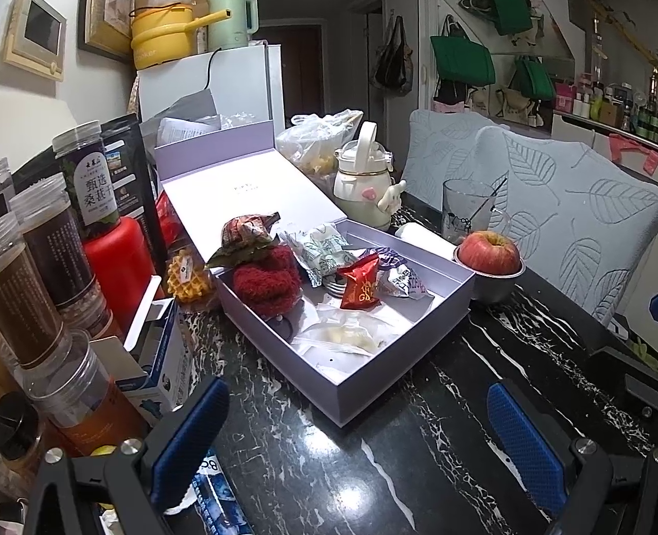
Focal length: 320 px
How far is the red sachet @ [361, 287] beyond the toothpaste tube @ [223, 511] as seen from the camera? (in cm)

~20 centimetres

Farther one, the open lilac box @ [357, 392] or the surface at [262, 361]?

the surface at [262, 361]

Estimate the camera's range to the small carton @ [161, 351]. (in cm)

~25 centimetres

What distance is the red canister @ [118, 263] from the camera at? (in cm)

~27 centimetres

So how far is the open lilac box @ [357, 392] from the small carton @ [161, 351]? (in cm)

~18 centimetres

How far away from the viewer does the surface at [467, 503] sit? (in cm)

~17 centimetres

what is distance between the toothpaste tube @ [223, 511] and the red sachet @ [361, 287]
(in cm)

~27 centimetres

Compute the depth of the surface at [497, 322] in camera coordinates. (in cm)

~34 centimetres

